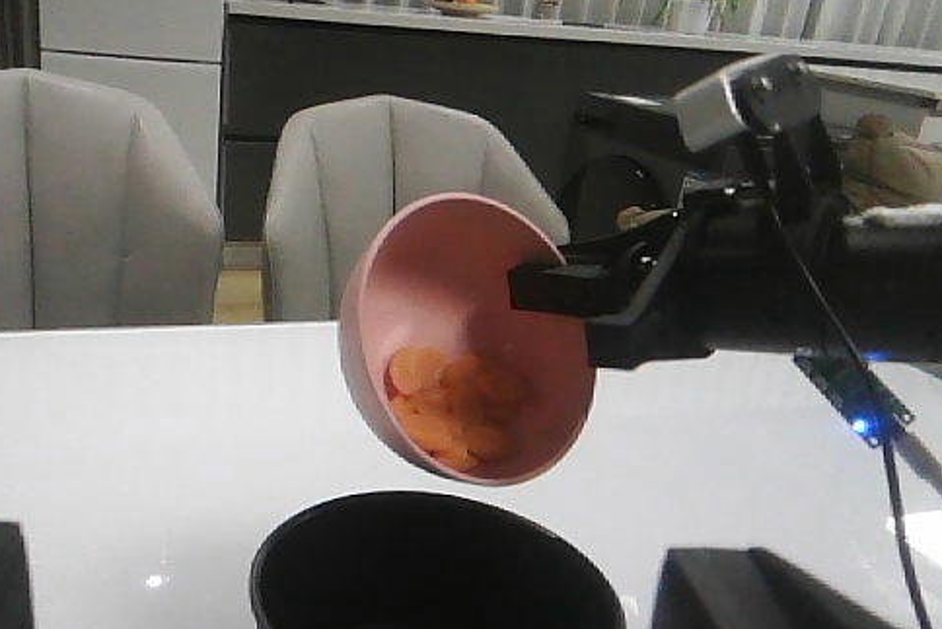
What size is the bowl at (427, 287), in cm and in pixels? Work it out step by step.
Real size: about 13.4 cm
Edge pixels: (415, 201), (507, 484)
Apparent size = sqrt((507 - 415)^2 + (484 - 201)^2) = 298 px
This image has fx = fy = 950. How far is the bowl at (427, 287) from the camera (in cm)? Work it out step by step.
Depth = focal length * real size / apparent size = 950 * 13.4 / 298 = 42.7 cm
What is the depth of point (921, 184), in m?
1.724
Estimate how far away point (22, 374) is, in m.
0.812
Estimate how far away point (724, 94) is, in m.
0.357
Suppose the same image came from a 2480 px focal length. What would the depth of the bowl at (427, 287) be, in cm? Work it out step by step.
Depth = focal length * real size / apparent size = 2480 * 13.4 / 298 = 111.5 cm
